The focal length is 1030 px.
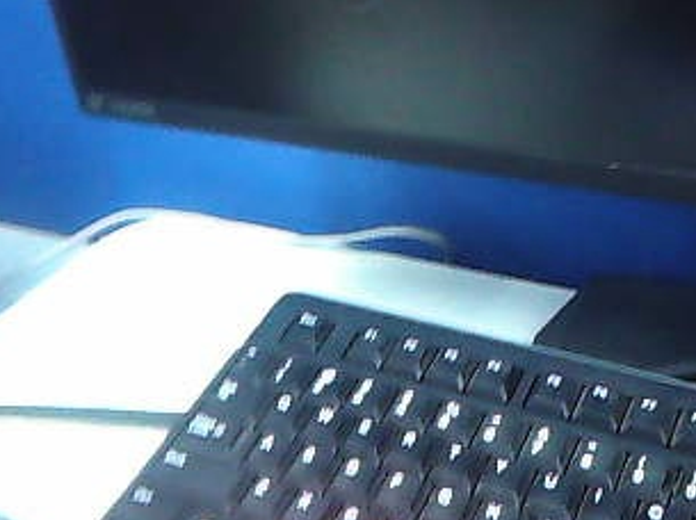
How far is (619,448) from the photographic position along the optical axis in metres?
0.36

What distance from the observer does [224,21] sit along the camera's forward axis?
36.6 centimetres

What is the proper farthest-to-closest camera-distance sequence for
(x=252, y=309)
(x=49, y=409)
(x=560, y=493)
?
(x=252, y=309) → (x=49, y=409) → (x=560, y=493)

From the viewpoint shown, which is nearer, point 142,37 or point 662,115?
point 662,115

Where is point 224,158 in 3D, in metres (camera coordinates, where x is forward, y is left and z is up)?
(0.582, 0.068, 0.057)

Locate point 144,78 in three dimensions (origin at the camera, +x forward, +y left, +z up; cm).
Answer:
(39.7, 7.6, 6.9)

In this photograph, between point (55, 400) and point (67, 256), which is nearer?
point (55, 400)

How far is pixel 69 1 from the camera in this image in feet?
1.28

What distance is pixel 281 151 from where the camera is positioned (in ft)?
1.84

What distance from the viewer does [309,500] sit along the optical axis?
370 millimetres

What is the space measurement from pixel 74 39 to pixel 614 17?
0.21 meters

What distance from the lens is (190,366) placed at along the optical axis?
1.567 ft

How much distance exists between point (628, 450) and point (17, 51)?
1.387ft

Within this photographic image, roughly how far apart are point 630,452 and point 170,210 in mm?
345

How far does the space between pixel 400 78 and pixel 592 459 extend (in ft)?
0.49

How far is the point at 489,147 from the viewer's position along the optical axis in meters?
0.35

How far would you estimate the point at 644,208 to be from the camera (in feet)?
1.55

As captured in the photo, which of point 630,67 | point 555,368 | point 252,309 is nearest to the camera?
point 630,67

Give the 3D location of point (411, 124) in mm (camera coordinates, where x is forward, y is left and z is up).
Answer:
(357, -22, 47)

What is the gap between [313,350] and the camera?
1.396 ft

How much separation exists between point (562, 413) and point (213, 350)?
0.18 m

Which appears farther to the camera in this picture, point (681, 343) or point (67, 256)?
point (67, 256)

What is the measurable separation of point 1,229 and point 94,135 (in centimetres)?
11.3
